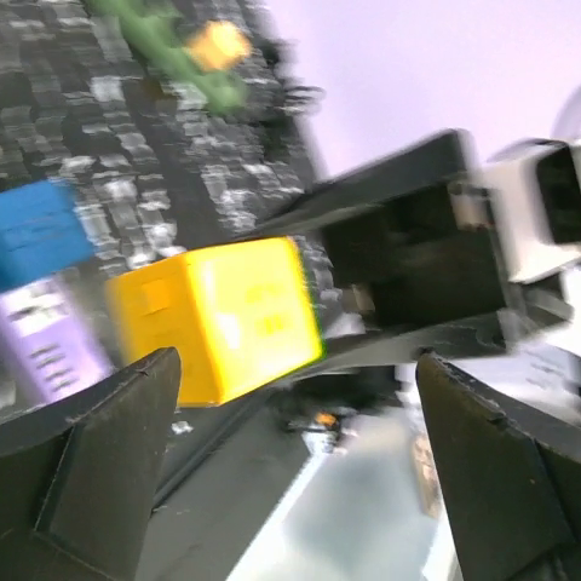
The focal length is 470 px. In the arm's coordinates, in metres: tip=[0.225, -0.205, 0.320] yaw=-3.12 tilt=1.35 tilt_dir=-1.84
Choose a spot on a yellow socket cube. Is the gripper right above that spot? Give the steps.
Yellow socket cube: at (231, 305)
Where the gripper would land: (202, 370)
Gap right in the image: about 0.007 m
Gap up in the image: about 0.026 m
Image right, in the arm's axes = (cos(yaw), sin(yaw)) = (cos(-3.12), sin(-3.12)) = (-1.000, -0.022)
Image up, in the arm's axes = (-sin(yaw), cos(yaw)) = (0.022, -1.000)
Move = gap right * image right + gap up * image up = 0.007 * (-1.000, -0.022) + 0.026 * (0.022, -1.000) = (-0.006, -0.026) m
New position = tip + move = (0.225, -0.205) + (-0.006, -0.026) = (0.219, -0.231) m
Distance to move = sqrt((-0.006)^2 + (-0.026)^2) = 0.027 m
Lined up (within 0.02 m)? 0.027 >= 0.02, so no
